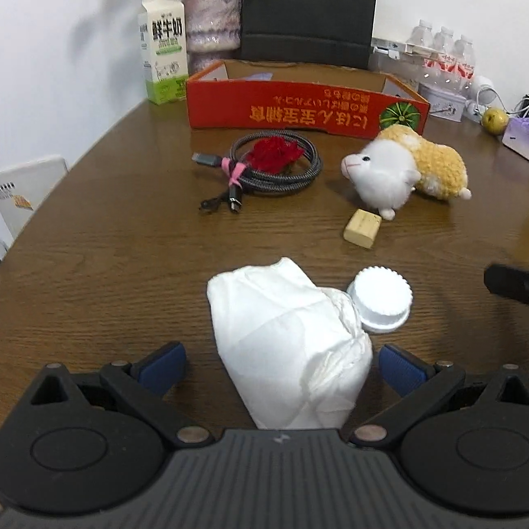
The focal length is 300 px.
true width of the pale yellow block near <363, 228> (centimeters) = 2.3
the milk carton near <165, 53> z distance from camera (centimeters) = 41.2
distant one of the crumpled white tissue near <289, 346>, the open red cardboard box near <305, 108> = open red cardboard box
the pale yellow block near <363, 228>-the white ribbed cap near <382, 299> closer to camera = white ribbed cap
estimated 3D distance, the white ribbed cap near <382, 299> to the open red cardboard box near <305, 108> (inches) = 11.3
